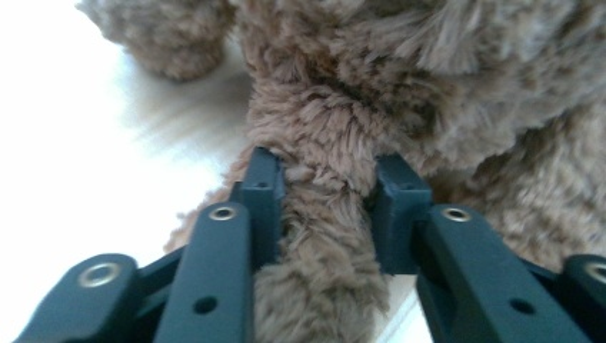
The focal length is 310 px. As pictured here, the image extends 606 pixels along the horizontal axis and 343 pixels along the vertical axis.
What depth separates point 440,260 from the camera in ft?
0.21

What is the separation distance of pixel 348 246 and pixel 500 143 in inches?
2.37

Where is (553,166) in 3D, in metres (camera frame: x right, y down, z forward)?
(0.090, -0.002, 0.111)

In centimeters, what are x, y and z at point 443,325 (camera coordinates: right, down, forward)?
(2.8, 3.0, 6.1)

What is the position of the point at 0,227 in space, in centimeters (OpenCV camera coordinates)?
(-12.3, 2.3, 12.5)

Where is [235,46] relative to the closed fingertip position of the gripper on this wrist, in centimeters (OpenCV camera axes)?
(-4.9, -7.7, 9.5)

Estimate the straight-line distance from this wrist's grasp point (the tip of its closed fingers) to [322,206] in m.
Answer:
0.03

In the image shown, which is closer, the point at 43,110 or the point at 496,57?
the point at 496,57

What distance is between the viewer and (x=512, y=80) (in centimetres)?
8.2

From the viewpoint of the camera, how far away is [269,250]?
81mm

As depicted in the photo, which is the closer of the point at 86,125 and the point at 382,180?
the point at 382,180

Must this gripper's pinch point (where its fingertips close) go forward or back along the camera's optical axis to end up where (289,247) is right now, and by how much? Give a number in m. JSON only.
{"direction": "back", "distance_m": 0.024}

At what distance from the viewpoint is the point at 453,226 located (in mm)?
68

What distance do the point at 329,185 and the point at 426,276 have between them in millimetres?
33

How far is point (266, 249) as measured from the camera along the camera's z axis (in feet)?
0.27

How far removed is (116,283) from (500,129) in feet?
0.35

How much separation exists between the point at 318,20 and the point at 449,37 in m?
0.03

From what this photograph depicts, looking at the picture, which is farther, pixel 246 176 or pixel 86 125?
pixel 86 125

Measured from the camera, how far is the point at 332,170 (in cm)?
8.7

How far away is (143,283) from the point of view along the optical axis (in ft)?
0.21

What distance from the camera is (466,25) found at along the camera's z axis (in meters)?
0.07

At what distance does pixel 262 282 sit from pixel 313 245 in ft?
0.05

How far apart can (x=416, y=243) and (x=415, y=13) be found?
5.6 centimetres

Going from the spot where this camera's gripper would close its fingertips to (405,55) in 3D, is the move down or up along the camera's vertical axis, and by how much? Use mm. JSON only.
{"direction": "up", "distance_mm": 25}

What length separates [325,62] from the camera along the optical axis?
8.9 cm
